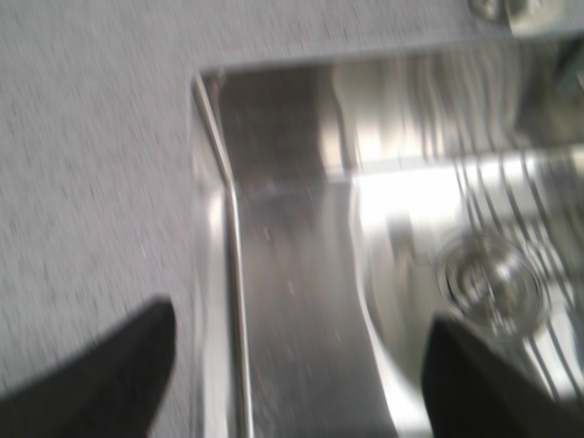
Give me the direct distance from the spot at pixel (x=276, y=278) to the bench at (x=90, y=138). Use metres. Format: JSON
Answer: {"value_m": 0.254}
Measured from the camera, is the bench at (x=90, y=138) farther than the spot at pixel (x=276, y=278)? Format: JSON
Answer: {"value": false}
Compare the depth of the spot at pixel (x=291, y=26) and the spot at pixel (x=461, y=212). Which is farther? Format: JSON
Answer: {"value": "spot at pixel (x=461, y=212)"}
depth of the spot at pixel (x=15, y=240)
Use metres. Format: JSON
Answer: {"value_m": 0.315}
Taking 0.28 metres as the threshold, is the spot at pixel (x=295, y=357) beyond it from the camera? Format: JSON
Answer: {"value": true}
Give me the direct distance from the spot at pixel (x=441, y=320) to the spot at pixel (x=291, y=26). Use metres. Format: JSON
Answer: {"value_m": 0.371}
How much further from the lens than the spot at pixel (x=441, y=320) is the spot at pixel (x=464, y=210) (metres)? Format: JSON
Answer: {"value_m": 0.455}
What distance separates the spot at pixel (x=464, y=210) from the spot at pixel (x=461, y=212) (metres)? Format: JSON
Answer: {"value_m": 0.005}
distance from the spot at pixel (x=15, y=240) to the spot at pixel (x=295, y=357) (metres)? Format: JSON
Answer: {"value_m": 0.290}
